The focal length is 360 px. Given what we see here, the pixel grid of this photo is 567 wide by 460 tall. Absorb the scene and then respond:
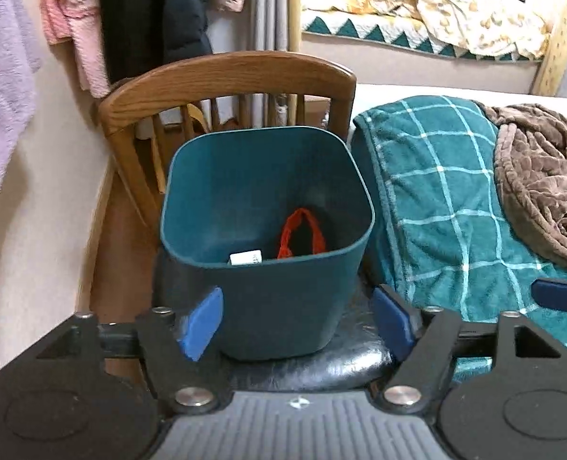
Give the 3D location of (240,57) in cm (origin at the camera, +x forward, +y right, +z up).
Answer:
(53.6, -7.3, 28.3)

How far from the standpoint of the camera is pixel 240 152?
48.2cm

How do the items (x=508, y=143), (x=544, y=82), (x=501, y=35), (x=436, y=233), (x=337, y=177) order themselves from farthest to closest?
(x=544, y=82) > (x=501, y=35) > (x=508, y=143) > (x=436, y=233) > (x=337, y=177)

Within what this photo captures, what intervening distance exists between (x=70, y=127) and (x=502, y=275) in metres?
1.285

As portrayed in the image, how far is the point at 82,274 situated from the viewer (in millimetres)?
1067

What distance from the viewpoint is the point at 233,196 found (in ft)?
1.751

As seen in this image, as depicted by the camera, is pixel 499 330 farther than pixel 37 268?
No

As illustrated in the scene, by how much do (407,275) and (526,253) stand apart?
0.238 meters

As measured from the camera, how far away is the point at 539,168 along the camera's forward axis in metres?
0.598

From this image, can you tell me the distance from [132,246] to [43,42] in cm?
78.9

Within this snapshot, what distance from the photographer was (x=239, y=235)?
60.1 cm

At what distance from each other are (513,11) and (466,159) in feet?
5.273

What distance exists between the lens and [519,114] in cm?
69.0

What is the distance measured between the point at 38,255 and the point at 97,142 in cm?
65.9

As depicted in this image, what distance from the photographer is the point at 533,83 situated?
168.0cm

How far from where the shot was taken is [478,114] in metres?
0.716

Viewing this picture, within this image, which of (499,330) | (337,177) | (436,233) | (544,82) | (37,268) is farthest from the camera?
(544,82)

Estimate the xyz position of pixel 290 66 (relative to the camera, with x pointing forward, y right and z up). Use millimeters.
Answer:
(550, 11, 272)

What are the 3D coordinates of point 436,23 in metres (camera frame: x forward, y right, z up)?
(1.374, 0.728, 0.981)

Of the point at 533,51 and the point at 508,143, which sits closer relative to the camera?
the point at 508,143

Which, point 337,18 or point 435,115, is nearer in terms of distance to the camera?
point 435,115

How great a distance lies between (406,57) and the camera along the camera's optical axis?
152.4cm

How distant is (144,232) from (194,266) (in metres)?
1.064
